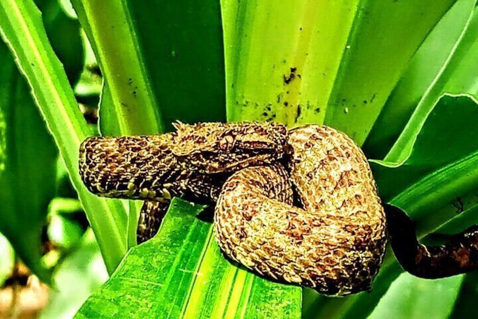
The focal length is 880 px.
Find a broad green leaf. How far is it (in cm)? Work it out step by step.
Pixel: (186, 278)
Opposite edges: (114, 273), (295, 290)
Size in pixels = √((295 - 114)² + (290 - 273)²) = 182 px
Real size ≈ 5.8 cm
Depth = focal length · real size / size in pixels = 880 · 5.8 / 182 = 28.0 cm
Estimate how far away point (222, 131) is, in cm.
32.6
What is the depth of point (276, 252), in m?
0.300
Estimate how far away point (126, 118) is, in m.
0.340
